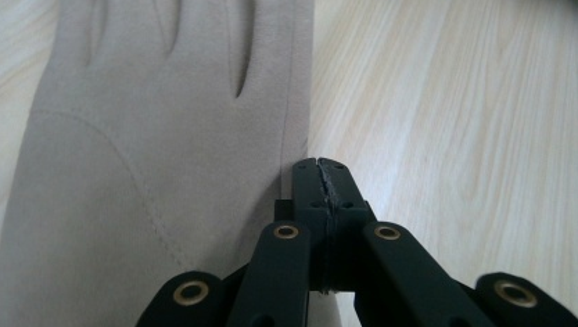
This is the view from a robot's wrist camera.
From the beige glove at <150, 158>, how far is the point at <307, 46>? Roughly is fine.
about 8 cm

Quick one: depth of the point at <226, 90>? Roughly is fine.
about 12 cm

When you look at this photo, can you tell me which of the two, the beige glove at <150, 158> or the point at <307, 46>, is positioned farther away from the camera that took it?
the point at <307, 46>

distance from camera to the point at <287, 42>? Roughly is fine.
about 14 cm

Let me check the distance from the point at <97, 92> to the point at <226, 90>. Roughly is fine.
about 4 cm

